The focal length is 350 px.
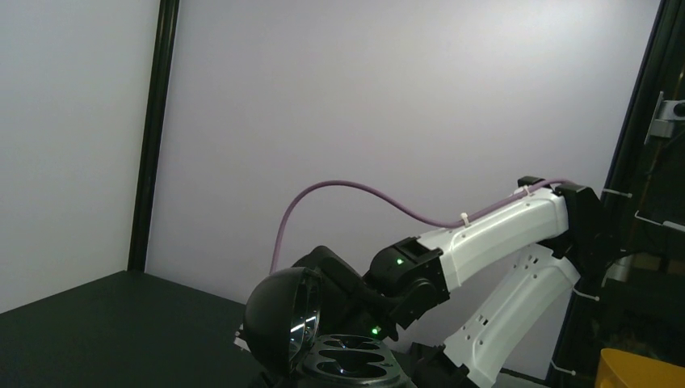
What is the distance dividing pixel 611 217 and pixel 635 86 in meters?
0.243

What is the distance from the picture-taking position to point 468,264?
0.389 metres

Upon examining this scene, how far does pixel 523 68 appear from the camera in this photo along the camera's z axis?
0.673 meters

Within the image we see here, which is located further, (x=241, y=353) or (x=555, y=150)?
(x=555, y=150)

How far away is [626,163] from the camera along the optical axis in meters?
0.638

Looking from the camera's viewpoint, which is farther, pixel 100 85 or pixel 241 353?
pixel 100 85

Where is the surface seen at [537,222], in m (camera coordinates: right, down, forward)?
(0.226, 0.030, 0.411)

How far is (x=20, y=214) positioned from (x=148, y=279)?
297 millimetres

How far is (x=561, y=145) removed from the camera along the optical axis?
673mm

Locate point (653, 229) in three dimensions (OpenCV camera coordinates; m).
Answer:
(0.577, 0.062, 0.651)

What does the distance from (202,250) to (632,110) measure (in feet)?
3.086

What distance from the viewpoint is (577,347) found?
69.1 cm

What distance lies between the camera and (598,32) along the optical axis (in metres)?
0.641

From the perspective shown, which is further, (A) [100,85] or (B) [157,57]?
(B) [157,57]

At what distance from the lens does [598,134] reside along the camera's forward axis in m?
0.658

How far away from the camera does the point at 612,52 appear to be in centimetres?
64.0

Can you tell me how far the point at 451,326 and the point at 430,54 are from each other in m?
0.573

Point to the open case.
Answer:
(347, 360)
